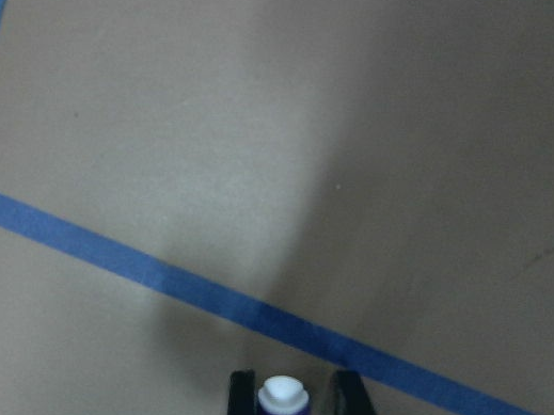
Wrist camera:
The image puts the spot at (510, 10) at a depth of 133 mm.
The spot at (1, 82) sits 140 mm from the camera.
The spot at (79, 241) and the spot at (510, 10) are 137 mm apart.
